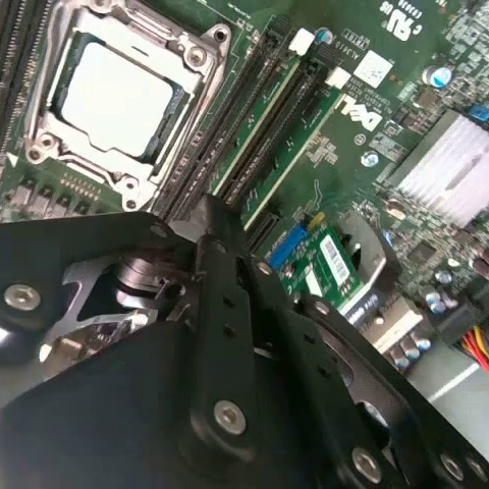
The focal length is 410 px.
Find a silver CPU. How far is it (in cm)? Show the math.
Location: (117, 96)
Edge pixels: (70, 79), (157, 129)
Size in pixels = sqrt((157 - 70)^2 + (129 - 79)^2) = 100 px
Real size: about 4.5 cm
Depth = focal length * real size / size in pixels = 410 * 4.5 / 100 = 18.4 cm
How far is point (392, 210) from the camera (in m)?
0.209
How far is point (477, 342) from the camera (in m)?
0.216
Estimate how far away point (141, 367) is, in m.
0.076
